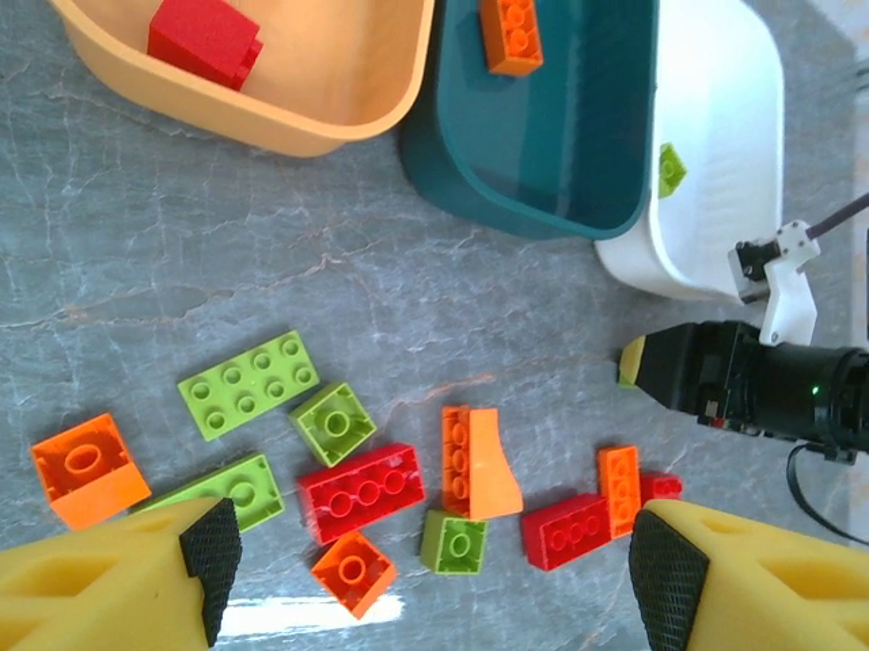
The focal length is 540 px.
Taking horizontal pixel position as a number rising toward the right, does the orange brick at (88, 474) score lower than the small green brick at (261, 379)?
yes
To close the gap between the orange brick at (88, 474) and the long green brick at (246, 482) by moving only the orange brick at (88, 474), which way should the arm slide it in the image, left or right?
right
